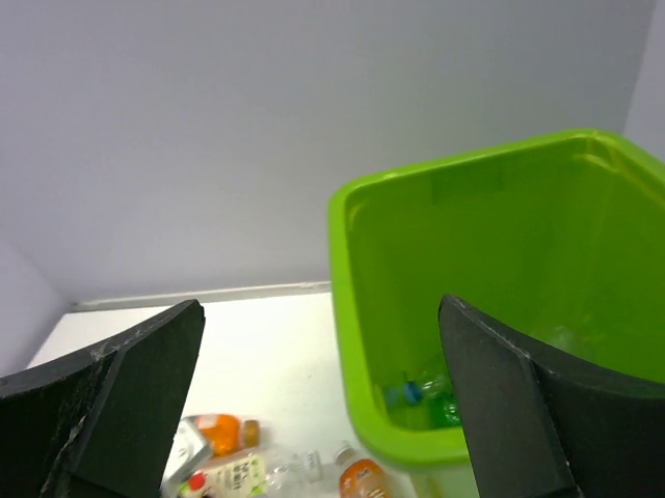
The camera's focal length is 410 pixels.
Operator: Compared with the bin located at (348, 239), is the green plastic bottle located at (446, 403) farther from the camera?
Robot: Yes
Operator: Determine the distance from the bin located at (348, 239) to the spot at pixel (354, 191).
Robot: 7.2cm
Operator: Where along the depth axis is the spot at pixel (354, 191), counting from the camera?
Robot: 41.9cm
Operator: Find the depth of the spot at pixel (507, 174).
Robot: 42.4cm
Operator: Which of the spot at pixel (282, 189) or the spot at pixel (216, 248) is the shorter distance from the camera?
Robot: The spot at pixel (282, 189)
Operator: If I'm looking through this camera, how far away is the spot at pixel (84, 196)?
Robot: 78.5cm
